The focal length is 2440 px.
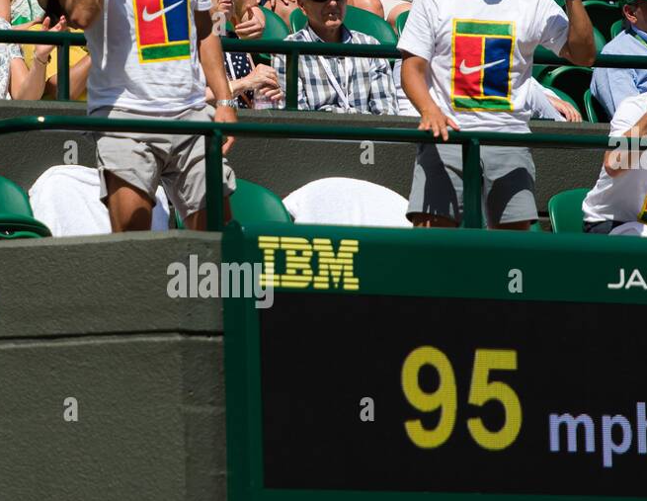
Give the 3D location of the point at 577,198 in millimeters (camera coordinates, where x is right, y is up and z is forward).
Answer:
(1186, 244, 11511)

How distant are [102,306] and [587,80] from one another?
14.0 ft

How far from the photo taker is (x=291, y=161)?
11852mm

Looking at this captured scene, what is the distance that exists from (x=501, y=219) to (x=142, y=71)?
1690 millimetres

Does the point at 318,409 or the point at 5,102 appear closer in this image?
the point at 318,409

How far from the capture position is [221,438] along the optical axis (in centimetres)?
960

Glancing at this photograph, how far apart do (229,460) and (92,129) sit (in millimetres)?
1437

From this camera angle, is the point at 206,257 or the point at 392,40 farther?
the point at 392,40

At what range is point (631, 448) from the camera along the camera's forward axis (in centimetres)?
1010

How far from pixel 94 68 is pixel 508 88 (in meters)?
1.84

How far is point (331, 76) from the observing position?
12.2 meters

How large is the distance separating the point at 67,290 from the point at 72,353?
253 millimetres

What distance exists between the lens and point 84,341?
9.64 m

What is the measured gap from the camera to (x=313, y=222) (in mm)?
10509

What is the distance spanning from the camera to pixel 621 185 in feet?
35.1

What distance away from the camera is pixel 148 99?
399 inches

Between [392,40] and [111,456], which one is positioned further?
[392,40]

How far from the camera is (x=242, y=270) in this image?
31.4ft

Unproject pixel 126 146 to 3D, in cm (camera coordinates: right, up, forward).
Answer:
(-79, 42, 987)

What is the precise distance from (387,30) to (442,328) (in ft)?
11.3

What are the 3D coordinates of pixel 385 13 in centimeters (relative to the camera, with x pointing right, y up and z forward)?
(34, 132, 1368)
